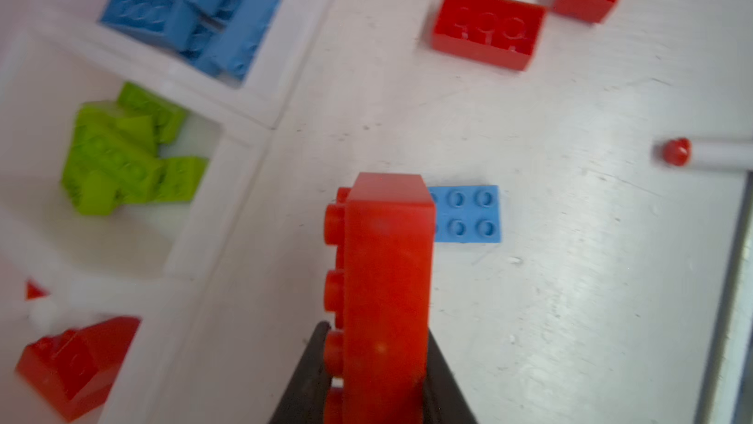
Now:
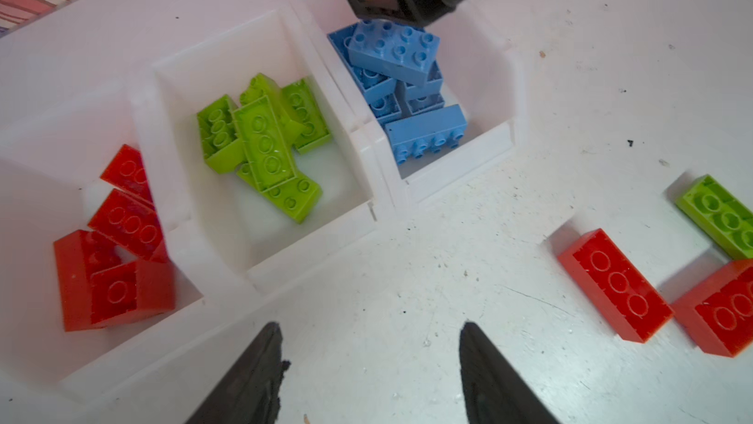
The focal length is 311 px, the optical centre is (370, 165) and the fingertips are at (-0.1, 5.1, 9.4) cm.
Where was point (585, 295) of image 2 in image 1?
[472, 60]
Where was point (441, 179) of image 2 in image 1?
[284, 63]
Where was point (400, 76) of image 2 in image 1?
out of view
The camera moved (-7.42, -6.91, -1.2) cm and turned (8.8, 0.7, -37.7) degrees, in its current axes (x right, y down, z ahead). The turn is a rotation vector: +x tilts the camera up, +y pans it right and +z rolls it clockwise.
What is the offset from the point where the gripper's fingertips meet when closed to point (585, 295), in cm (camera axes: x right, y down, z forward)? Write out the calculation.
Match in image 1: (472, 60)
Lens distortion: small, but non-square pixels can throw off triangulation
Depth ≈ 23.2 cm
Right of the camera ≈ 16.0 cm
Down from the camera ≈ 9.1 cm
From the fingertips = (right, down, depth) − fingertips = (16.0, 9.1, 23.2) − (-0.1, 5.1, 9.4) = (16.1, 4.0, 13.8) cm
Between the fingers? no
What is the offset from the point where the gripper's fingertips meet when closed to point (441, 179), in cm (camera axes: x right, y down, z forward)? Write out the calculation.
Match in image 1: (284, 63)
Lens distortion: small
Corrected for the turn = (284, 63) rotated by (-8.8, -0.7, 37.7) degrees = (346, 80)
Parallax in y = 80 − 179 = -99 px
Pixels from centre = 80 − 165 = -85 px
Depth = (focal length × move down − pixels from centre × move ahead) / parallax = (311 × (-6.91) − (-85) × (-1.2)) / (-99) = (-2149.01 − 102) / (-99) = -2251.01 / (-99) = 22.7 cm
Right of the camera = (x − centre x) × depth / focal length = (441 − 370) × 22.7 / 311 = 5.2 cm
Down from the camera = (y − centre y) × depth / focal length = (179 − 165) × 22.7 / 311 = 1.0 cm
From the fingertips = (right, down, depth) − fingertips = (5.2, 1.0, 22.7) − (-0.1, 5.1, 9.4) = (5.3, -4.1, 13.3) cm
Between the fingers? no
